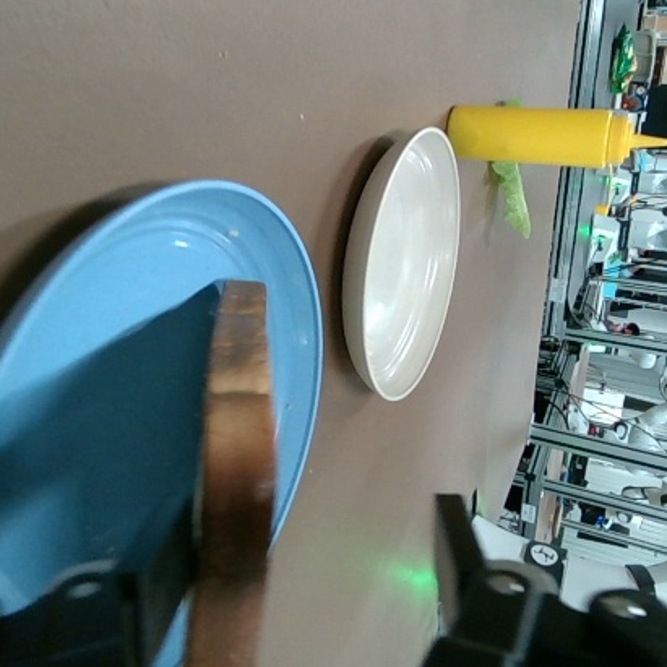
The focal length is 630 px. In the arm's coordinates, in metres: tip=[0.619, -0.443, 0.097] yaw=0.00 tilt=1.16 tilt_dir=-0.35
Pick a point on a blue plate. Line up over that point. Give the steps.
Blue plate: at (77, 435)
Spot straight below the gripper: (46, 431)
Gap right in the image ≈ 0.011 m
Gap up in the image ≈ -0.010 m
Image right, in the arm's axes = (cos(yaw), sin(yaw)) = (cos(0.00), sin(0.00)) = (1.000, 0.000)
Image up, in the arm's axes = (-sin(yaw), cos(yaw)) = (0.000, 1.000)
Move = gap right × image right + gap up × image up = 0.011 × (1.000, 0.000) + (-0.010) × (0.000, 1.000) = (0.011, -0.010) m
Target = tip + move = (0.619, -0.443) + (0.011, -0.010) = (0.630, -0.453) m
Length of the move = √(0.011² + (-0.010)²) = 0.015 m
Lined up to begin with (within 0.02 m)? 0.015 < 0.02, so yes
